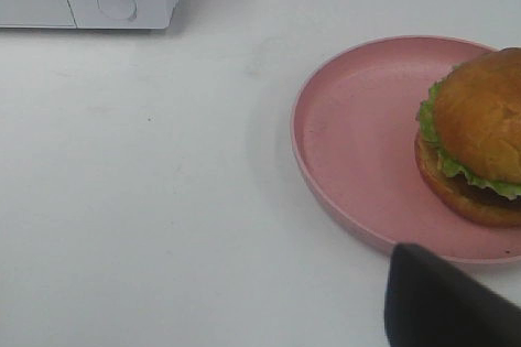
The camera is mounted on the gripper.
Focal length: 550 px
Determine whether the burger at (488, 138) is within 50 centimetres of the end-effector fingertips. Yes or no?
Yes
